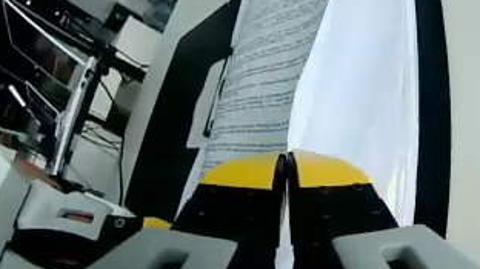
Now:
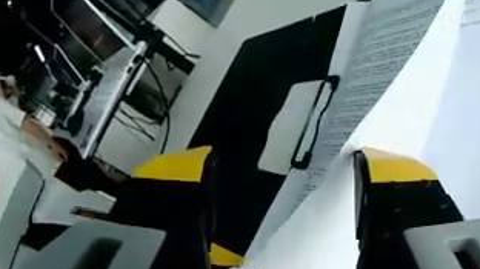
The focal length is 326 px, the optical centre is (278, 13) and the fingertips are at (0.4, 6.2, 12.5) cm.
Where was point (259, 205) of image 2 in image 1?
[180, 179]
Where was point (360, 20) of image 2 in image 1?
out of view
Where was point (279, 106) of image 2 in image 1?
[200, 89]
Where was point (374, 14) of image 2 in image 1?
out of view
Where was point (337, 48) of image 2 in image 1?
[237, 20]
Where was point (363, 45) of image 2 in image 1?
[251, 8]
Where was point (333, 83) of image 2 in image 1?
[232, 53]
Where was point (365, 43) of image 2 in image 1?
[252, 6]
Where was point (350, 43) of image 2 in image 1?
[243, 11]
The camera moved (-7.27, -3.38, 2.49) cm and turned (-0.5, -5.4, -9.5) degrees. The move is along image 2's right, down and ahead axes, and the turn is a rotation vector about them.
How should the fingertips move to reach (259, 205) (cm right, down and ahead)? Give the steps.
In image 1: (180, 179)
Lens distortion: too large to triangulate
Depth by eye ~ 27.3 cm
Right of the camera ~ -1.9 cm
Down from the camera ~ 18.4 cm
Offset = (right, down, depth) - fingertips = (-1.9, 18.4, 27.3) - (0.4, 6.2, 12.5) = (-2.3, 12.2, 14.8) cm
If I closed now, would that point be between the fingertips? no
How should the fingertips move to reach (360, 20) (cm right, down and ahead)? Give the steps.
In image 1: out of view, so can't triangulate
Depth by eye ~ 33.7 cm
Right of the camera ~ 8.7 cm
Down from the camera ~ 0.8 cm
Offset = (right, down, depth) - fingertips = (8.7, 0.8, 33.7) - (0.4, 6.2, 12.5) = (8.3, -5.4, 21.2) cm
If I closed now, would that point be between the fingertips? no
